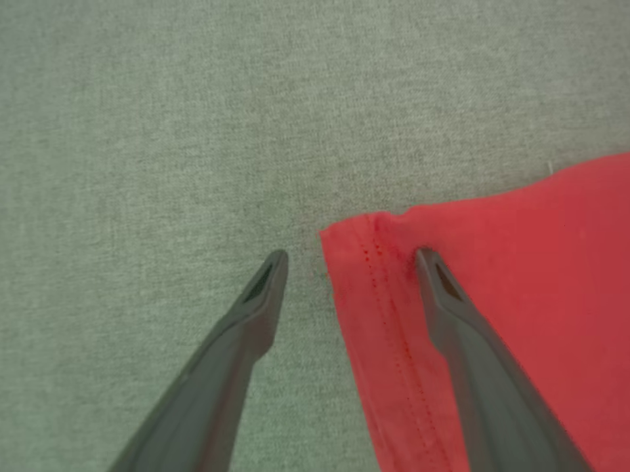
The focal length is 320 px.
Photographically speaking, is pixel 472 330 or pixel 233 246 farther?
pixel 233 246

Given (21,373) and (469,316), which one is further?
(21,373)

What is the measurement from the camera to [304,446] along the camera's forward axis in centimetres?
10.9

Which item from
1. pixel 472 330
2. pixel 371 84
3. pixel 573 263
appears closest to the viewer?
pixel 472 330

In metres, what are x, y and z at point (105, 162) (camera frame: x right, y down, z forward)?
(-0.081, -0.029, 0.133)

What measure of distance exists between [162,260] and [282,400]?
0.067 m

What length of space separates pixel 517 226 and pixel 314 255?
7.5 cm

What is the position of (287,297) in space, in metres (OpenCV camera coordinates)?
(-0.010, 0.022, 0.116)

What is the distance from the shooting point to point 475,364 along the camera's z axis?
66 mm

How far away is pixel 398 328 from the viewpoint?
0.111 metres

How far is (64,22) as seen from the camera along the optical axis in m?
0.152

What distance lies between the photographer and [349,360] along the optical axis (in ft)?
0.367

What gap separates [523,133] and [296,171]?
0.092 meters

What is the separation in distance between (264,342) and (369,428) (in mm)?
54

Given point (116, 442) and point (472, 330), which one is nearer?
point (472, 330)

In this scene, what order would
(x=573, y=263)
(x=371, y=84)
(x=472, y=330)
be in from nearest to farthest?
(x=472, y=330), (x=573, y=263), (x=371, y=84)

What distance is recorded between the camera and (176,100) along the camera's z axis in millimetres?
135

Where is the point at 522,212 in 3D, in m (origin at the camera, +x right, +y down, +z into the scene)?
(0.076, -0.009, 0.111)

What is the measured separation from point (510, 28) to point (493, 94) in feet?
0.116

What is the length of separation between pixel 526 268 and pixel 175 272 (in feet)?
0.420

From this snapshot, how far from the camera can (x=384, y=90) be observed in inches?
5.06

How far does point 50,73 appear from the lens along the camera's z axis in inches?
5.72

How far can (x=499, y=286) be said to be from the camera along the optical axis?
0.108 m
